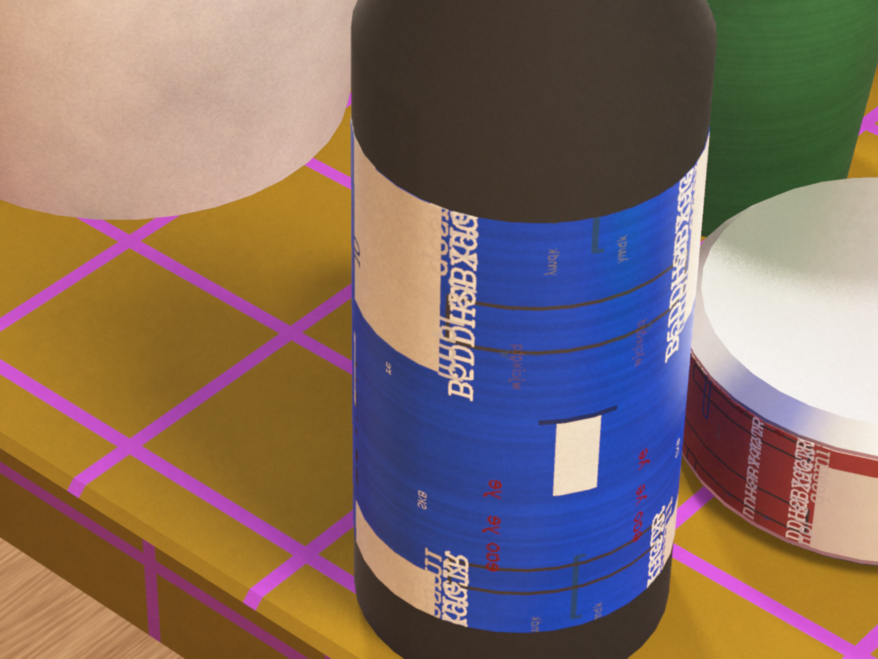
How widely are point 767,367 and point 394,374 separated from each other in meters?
0.086

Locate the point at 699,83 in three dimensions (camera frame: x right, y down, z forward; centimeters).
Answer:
(4.1, -3.9, 47.4)

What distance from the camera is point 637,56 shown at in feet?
1.519

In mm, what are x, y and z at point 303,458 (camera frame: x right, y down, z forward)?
(-27, 25, 587)

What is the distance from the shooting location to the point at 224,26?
0.612 metres

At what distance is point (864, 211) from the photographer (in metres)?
0.594

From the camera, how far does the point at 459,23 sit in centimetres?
46.0

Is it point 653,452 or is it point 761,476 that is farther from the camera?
point 761,476

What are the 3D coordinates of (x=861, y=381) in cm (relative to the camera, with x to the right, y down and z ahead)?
(7.8, 1.0, 55.3)

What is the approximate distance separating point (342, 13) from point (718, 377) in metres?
0.133

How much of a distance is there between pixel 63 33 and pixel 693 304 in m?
0.162

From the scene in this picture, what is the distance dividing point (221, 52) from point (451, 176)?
0.516ft

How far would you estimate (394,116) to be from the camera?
1.547 ft

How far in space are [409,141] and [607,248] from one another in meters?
0.036

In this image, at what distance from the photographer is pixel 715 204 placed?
25.08 inches

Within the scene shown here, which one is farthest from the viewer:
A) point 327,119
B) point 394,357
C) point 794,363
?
point 327,119

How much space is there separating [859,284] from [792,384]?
0.111 ft

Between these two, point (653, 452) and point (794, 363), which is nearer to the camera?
point (653, 452)

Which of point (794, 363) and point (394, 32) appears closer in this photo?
point (394, 32)

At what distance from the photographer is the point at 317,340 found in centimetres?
61.5

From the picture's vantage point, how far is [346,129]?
67.3 cm

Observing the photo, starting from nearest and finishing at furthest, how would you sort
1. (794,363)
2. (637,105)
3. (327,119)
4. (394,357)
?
1. (637,105)
2. (394,357)
3. (794,363)
4. (327,119)

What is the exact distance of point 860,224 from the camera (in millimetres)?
591
